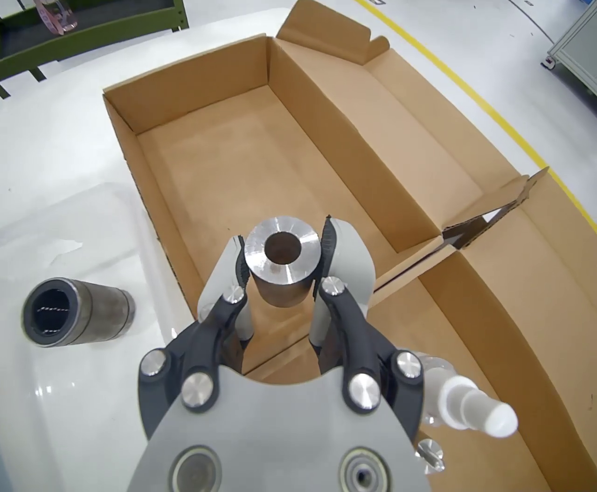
> what is distance of the spot at pixel 488,381 to the camera
Tell me briefly.
Looks like 20.4 centimetres.
> I want to know how far the spot at pixel 355,162 is from the camera. Tell me briefly.
Approximately 24.0 centimetres.
> How much distance separates the camera from the spot at pixel 482,97? Answer in a sentence.
I'd say 123.0 centimetres.
> Tell me how far into the scene the spot at pixel 197,335 sits, measured from the camera. Tell me briefly.
Close to 7.2 centimetres.
